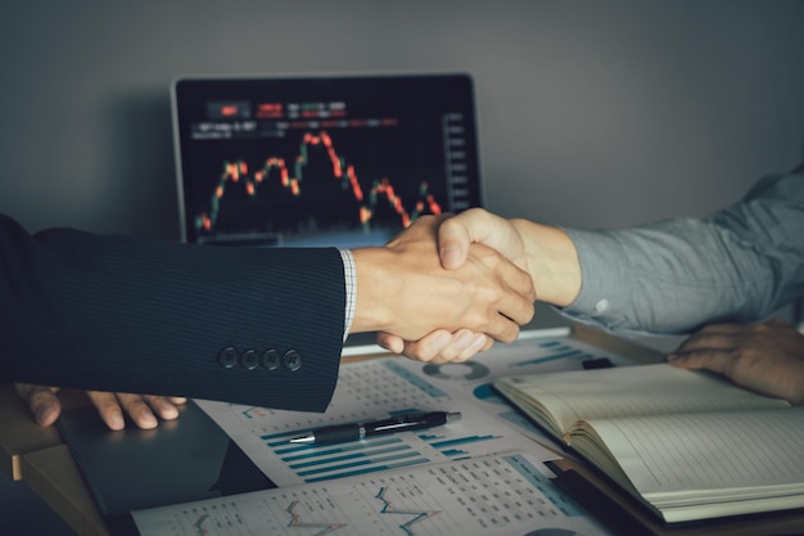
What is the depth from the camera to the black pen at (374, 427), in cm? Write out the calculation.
Opposite edges: (290, 442), (460, 413)
Physical size across the view ~ 18.1 cm
Apparent size = sqrt((460 - 290)**2 + (442 - 413)**2) = 172 px
Focal length ~ 790 px
Depth = focal length * physical size / apparent size = 790 * 18.1 / 172 = 83.1 cm
